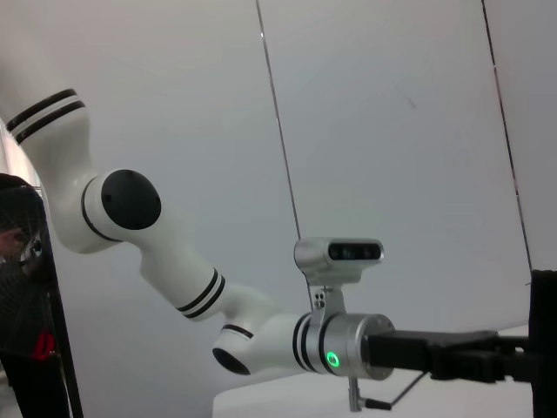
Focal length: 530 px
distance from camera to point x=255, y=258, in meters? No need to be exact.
Close to 0.84 meters.

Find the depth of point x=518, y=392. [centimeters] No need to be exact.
It's about 69 centimeters away.

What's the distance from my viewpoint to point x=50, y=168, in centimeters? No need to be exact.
Looks like 48 centimeters.

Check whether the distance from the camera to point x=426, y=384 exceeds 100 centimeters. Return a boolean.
False

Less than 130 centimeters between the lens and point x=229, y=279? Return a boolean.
True

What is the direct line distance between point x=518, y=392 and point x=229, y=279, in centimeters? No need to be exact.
roughly 44 centimeters

